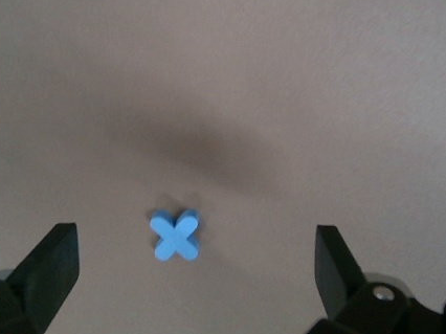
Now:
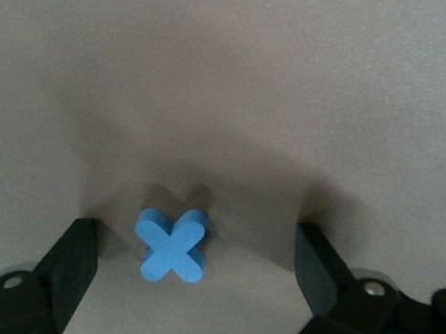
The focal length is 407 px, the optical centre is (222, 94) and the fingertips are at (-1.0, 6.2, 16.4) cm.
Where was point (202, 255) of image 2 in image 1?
[197, 240]
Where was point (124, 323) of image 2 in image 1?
[143, 293]
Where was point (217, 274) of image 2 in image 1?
[209, 253]
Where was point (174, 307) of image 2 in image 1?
[180, 278]
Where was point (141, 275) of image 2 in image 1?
[155, 257]
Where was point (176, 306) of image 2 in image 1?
[181, 278]
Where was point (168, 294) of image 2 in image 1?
[174, 269]
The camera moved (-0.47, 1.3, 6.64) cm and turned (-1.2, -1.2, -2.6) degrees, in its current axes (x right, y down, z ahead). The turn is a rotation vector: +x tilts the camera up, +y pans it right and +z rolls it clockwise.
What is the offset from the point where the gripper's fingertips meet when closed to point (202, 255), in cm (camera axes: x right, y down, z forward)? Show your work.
In image 1: (197, 240)
Lens distortion: small
Without the rotation = (197, 240) rotated by (1.2, 1.2, 2.6) degrees = (199, 229)
Shift in y = 229 − 255 = -26 px
Pixels from centre = 229 − 94 = 135 px
Depth = (focal length × move down − pixels from centre × move ahead) ÷ shift = (407 × 1.3 − 135 × 6.64) ÷ (-26) = (529.1 − 896.4) ÷ (-26) = -367.3 ÷ (-26) = 14.1 cm
Right of the camera = (x − centre x) × depth ÷ focal length = (202 − 222) × 14.1 ÷ 407 = -0.7 cm
Down from the camera = (y − centre y) × depth ÷ focal length = (255 − 94) × 14.1 ÷ 407 = 5.6 cm
From the fingertips = (right, down, depth) − fingertips = (-0.7, 5.6, 14.1) − (-1.0, 6.2, 16.4) = (0.3, -0.6, -2.3) cm
Is that point where the fingertips would close? yes
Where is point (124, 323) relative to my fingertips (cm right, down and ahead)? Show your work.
In image 1: (143, 293)
Lens distortion: small
Without the rotation = (143, 293) rotated by (1.2, 1.2, 2.6) degrees = (144, 278)
Shift in y = 278 − 323 = -45 px
Pixels from centre = 278 − 94 = 184 px
Depth = (focal length × move down − pixels from centre × move ahead) ÷ shift = (407 × 1.3 − 184 × 6.64) ÷ (-45) = (529.1 − 1221.76) ÷ (-45) = -692.66 ÷ (-45) = 15.4 cm
Right of the camera = (x − centre x) × depth ÷ focal length = (124 − 222) × 15.4 ÷ 407 = -3.7 cm
Down from the camera = (y − centre y) × depth ÷ focal length = (323 − 94) × 15.4 ÷ 407 = 8.7 cm
From the fingertips = (right, down, depth) − fingertips = (-3.7, 8.7, 15.4) − (-1.0, 6.2, 16.4) = (-2.7, 2.5, -1.0) cm
Is that point where the fingertips would close? no
